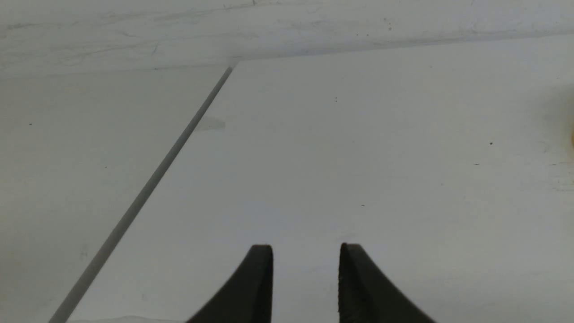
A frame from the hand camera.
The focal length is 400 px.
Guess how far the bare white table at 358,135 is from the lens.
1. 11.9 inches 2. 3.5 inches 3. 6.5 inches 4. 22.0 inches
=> 4. 22.0 inches
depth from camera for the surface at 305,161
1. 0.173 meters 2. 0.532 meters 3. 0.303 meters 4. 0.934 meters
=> 2. 0.532 meters
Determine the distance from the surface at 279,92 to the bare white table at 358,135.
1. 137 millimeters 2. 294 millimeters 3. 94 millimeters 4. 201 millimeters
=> 4. 201 millimeters
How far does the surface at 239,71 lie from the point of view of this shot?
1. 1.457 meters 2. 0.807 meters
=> 2. 0.807 meters
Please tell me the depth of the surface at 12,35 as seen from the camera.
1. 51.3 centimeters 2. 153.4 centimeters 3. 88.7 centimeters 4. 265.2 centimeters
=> 3. 88.7 centimeters
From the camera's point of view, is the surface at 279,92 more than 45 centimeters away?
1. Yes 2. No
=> 1. Yes
